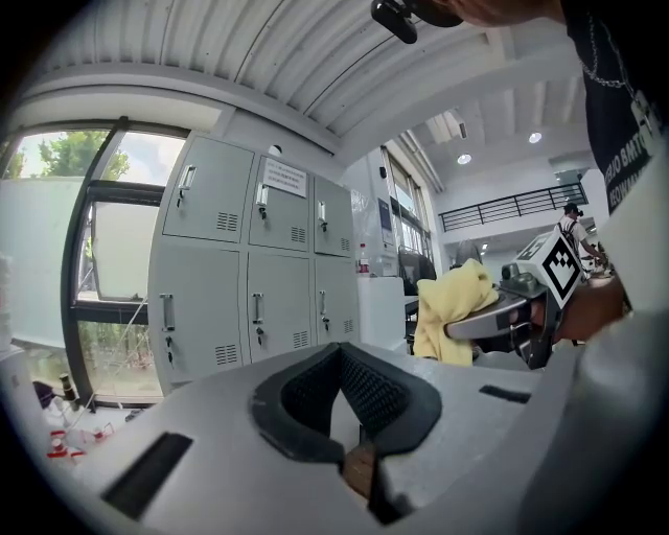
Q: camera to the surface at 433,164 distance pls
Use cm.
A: Approximately 457.9 cm.
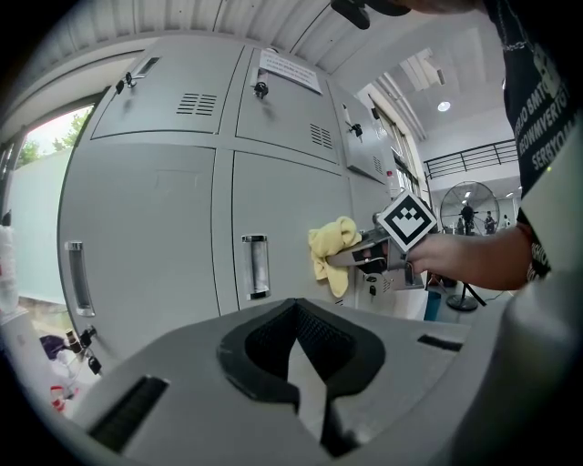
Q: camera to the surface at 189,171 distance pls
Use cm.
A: Approximately 17.1 cm.
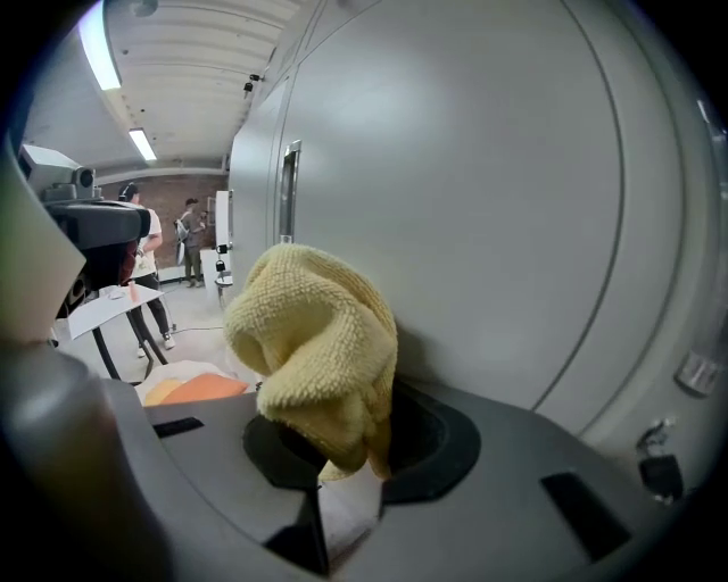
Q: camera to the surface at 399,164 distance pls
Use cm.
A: Approximately 7.1 cm.
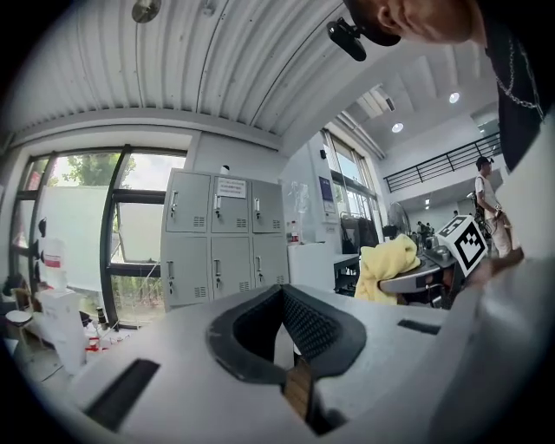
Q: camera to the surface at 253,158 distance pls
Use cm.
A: Approximately 163.2 cm.
